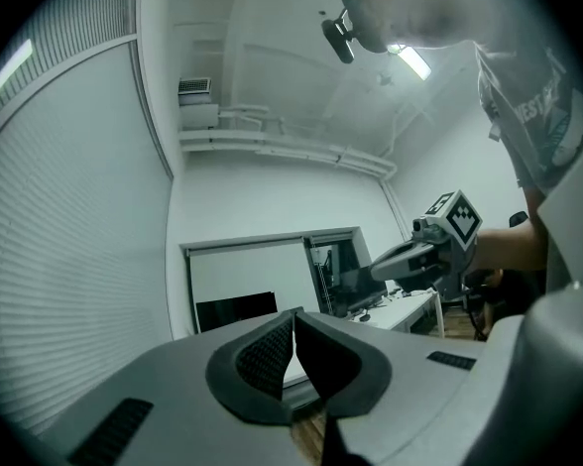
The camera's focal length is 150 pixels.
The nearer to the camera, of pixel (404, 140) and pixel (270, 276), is pixel (270, 276).
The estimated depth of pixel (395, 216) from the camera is two hundred fifty-eight centimetres.
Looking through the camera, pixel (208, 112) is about one hundred thirty-two centimetres away.
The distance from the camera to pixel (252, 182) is one hundred eighty-two centimetres.
